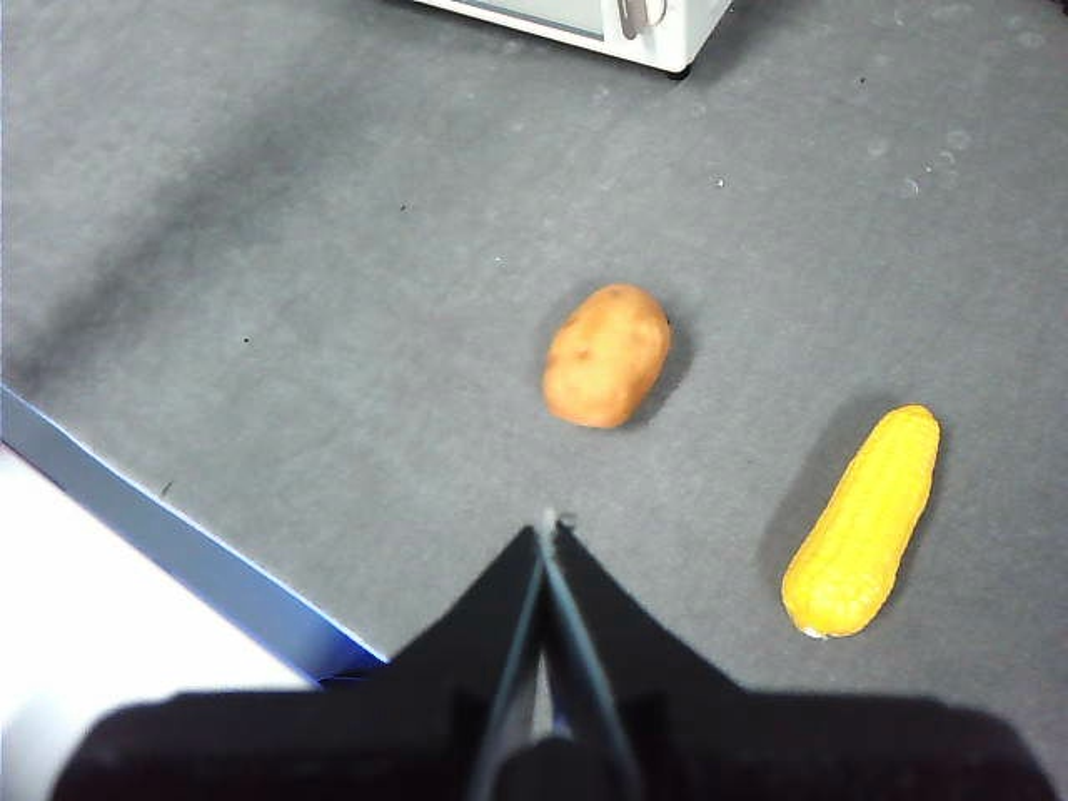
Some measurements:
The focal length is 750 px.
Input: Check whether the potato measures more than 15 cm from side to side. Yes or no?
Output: no
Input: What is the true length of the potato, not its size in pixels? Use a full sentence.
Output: From one end to the other, the potato is roughly 8.6 cm.
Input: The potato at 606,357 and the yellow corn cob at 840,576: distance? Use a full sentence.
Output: A string stretched from the potato at 606,357 to the yellow corn cob at 840,576 would measure 15.9 cm.
